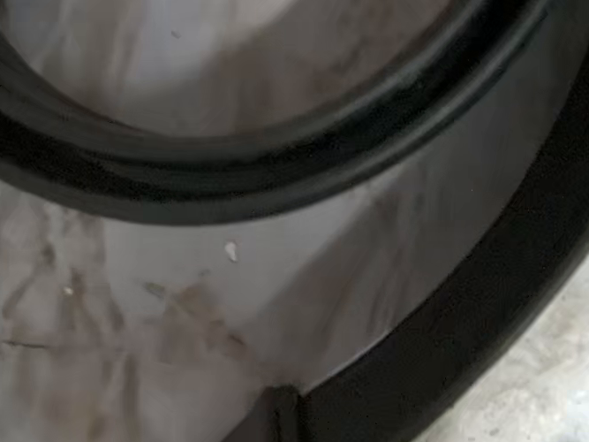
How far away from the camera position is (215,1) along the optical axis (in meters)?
0.121

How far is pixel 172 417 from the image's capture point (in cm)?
12.7

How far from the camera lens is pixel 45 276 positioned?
127 millimetres

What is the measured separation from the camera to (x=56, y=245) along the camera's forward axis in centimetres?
12.6

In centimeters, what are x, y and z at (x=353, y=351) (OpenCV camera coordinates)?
(1.2, 2.6, 12.4)

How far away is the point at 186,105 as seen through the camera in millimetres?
122

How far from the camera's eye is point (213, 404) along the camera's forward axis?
0.127 meters

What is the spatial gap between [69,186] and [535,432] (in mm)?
103

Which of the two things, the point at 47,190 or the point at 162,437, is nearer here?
the point at 47,190

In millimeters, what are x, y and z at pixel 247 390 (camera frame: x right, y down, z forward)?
(-10, 35, 126)

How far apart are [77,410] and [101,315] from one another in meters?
0.021

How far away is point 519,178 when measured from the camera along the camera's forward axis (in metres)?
0.120

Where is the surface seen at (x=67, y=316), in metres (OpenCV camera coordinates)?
(-0.049, 0.020, 0.127)

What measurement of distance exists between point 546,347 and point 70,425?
4.07 inches

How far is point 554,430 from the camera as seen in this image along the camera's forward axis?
123 millimetres

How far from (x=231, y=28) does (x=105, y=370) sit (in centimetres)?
7.2

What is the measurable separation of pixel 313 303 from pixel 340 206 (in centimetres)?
2.0

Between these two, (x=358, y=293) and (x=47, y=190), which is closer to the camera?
(x=47, y=190)

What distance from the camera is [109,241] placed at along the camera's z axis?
125 millimetres
